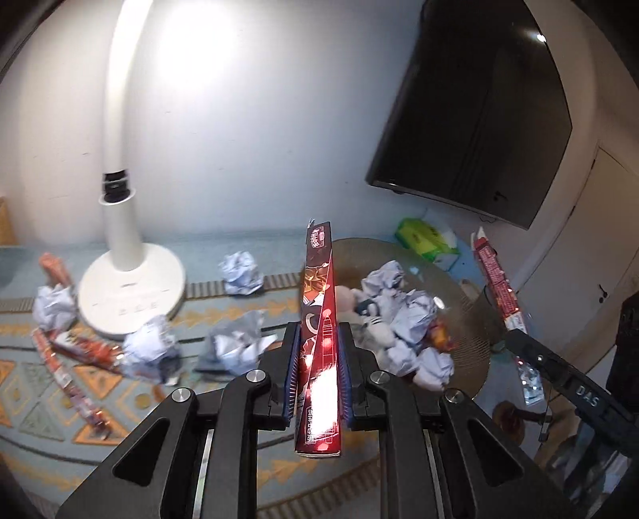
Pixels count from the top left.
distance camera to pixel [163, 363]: 8 in
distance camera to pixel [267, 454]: 7 in
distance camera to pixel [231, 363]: 7 in
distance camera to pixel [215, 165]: 12 in
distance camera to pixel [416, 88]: 9 in
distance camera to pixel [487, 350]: 10 in
